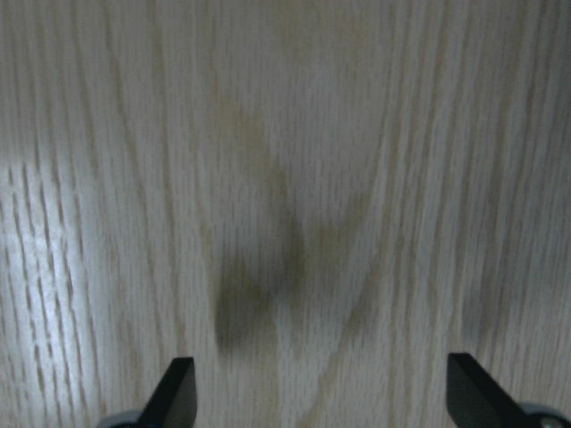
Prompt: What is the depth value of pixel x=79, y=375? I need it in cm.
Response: 18.2 centimeters

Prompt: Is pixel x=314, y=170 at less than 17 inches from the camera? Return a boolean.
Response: true

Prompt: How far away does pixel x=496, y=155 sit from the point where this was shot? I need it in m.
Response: 0.172 meters

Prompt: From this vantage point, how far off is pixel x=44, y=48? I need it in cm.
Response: 15.7 centimeters

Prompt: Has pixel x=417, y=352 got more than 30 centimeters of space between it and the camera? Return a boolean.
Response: false

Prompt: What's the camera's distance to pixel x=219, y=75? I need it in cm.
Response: 16.2 centimeters

